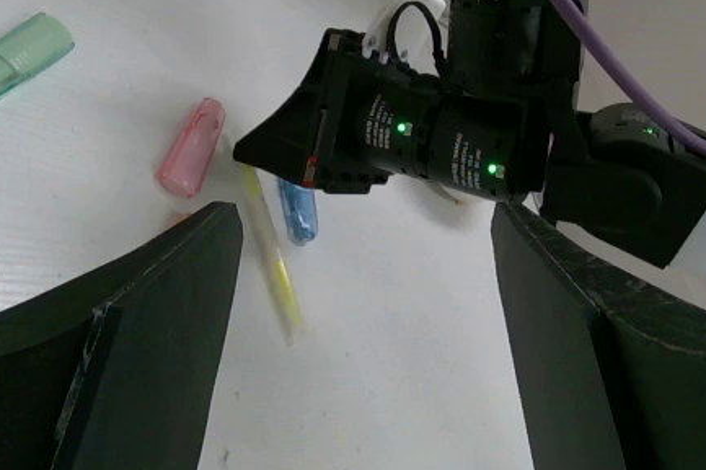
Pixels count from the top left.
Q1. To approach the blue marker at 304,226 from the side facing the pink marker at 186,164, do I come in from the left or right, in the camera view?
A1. Left.

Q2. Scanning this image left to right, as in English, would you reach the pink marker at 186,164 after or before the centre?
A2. Before.

